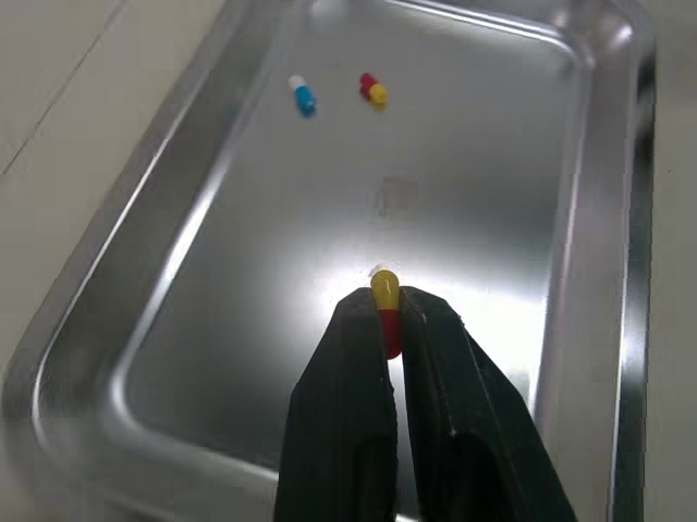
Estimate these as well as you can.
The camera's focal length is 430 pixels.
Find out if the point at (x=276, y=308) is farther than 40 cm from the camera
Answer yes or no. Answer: No
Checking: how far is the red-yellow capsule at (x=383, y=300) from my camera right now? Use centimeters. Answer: 9.7 cm
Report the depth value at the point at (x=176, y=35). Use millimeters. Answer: 240 mm
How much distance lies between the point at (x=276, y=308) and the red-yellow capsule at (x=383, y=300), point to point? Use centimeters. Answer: 9.0 cm
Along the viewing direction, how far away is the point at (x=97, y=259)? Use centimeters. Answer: 15.5 cm
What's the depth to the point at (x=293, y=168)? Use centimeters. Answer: 20.5 cm
